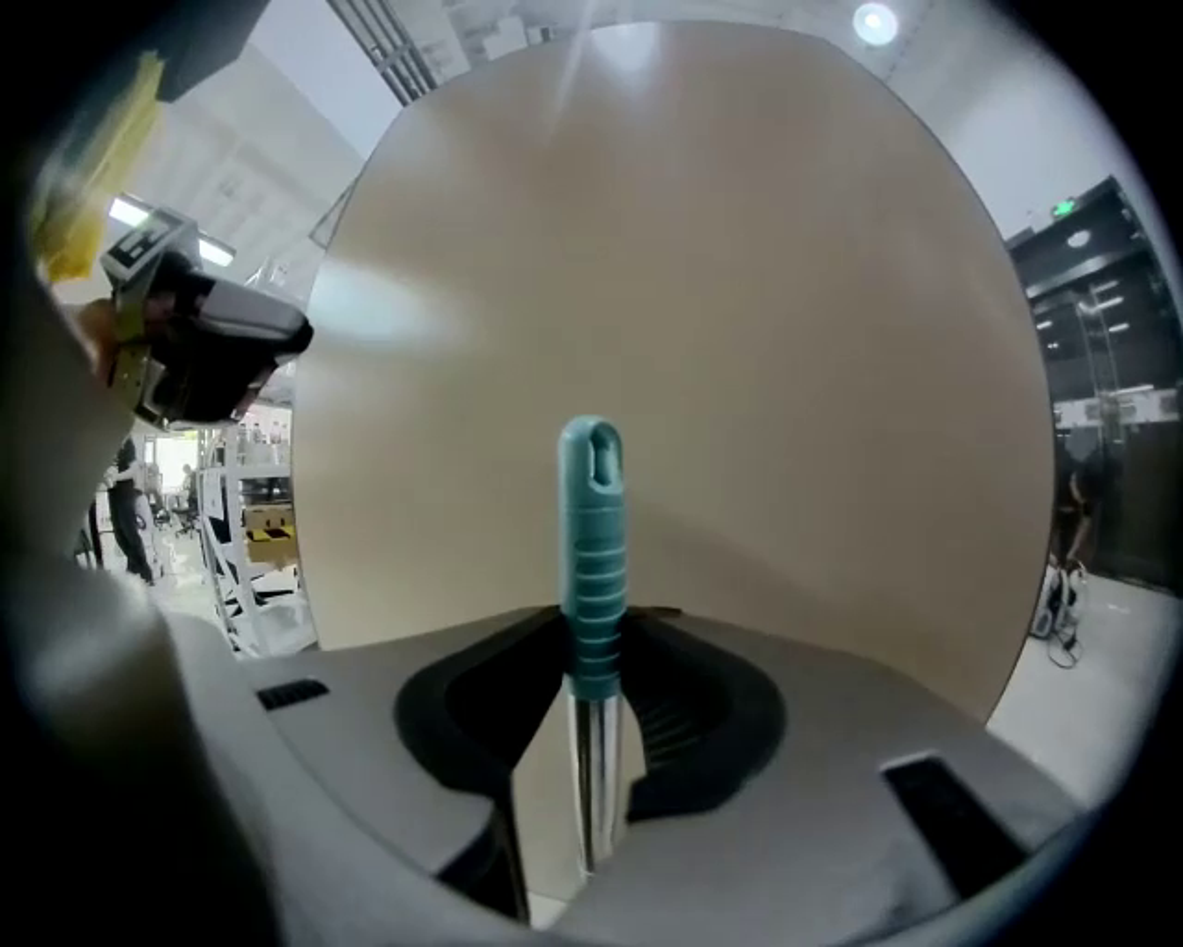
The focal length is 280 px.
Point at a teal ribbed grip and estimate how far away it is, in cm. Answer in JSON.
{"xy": [581, 590], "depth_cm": 9.0}
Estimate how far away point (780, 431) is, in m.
0.153
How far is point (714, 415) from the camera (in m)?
0.160
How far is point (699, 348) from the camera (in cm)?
16.1
